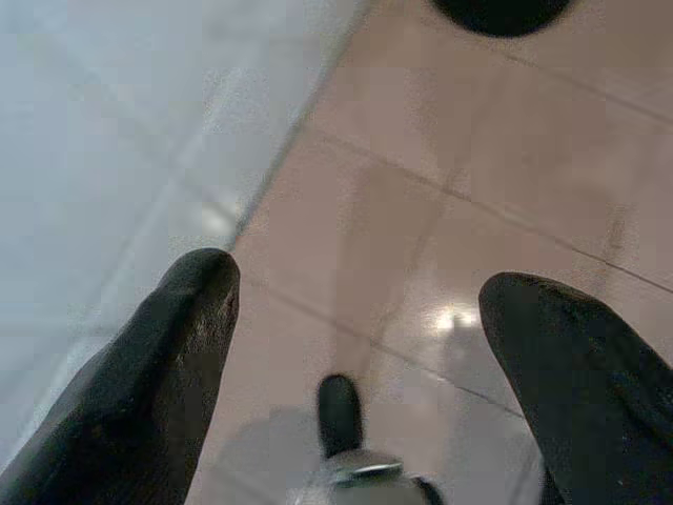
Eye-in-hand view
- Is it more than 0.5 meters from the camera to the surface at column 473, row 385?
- Yes
